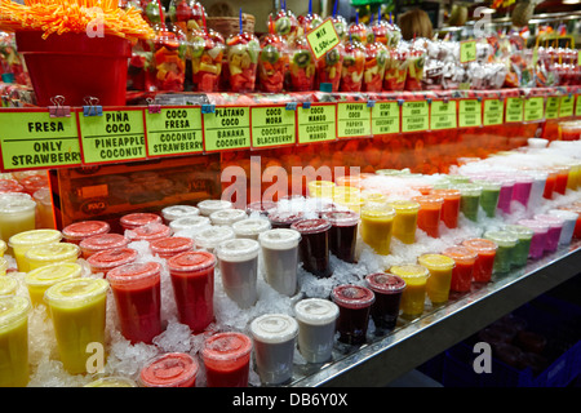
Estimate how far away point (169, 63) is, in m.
1.488
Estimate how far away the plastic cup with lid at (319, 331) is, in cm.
104.6
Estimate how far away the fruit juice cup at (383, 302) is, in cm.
121.0
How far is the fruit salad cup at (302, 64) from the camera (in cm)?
176.0
